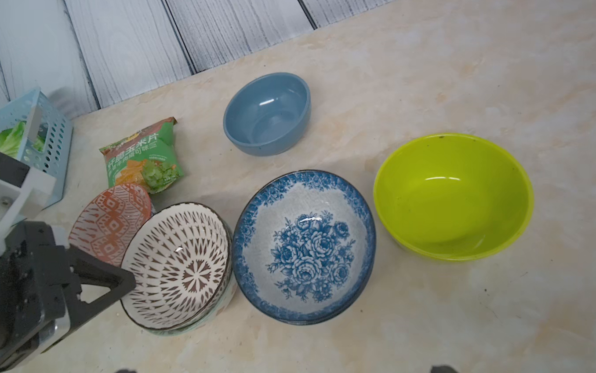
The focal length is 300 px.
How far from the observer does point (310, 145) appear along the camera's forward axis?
370mm

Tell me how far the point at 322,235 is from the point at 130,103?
0.470 meters

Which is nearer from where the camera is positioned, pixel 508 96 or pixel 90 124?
pixel 508 96

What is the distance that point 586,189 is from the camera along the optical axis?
0.268 m

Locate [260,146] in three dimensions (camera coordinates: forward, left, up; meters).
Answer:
(0.344, 0.044, 0.042)

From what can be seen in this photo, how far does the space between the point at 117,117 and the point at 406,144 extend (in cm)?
50.7

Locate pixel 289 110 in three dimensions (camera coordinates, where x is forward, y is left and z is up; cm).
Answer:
(39.8, 1.3, 9.3)

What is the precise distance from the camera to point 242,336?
275mm

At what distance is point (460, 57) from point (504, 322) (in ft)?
0.929

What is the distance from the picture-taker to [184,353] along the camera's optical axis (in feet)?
0.921

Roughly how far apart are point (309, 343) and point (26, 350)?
0.678 feet

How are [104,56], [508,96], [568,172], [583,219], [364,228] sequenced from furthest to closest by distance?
[104,56] > [508,96] > [568,172] > [583,219] > [364,228]

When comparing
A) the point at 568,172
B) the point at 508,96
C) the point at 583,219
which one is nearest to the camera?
the point at 583,219

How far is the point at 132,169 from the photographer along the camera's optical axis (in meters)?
0.382

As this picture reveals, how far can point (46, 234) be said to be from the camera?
0.186 m

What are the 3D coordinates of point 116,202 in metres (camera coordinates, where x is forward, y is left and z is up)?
(0.354, 0.229, -0.019)

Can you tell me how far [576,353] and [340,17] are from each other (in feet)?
1.575

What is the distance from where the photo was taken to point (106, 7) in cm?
46.1

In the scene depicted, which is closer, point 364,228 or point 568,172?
point 364,228

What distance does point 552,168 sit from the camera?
28.4cm

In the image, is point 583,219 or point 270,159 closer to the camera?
point 583,219

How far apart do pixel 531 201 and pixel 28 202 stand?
370 mm

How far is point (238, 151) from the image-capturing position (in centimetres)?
40.0
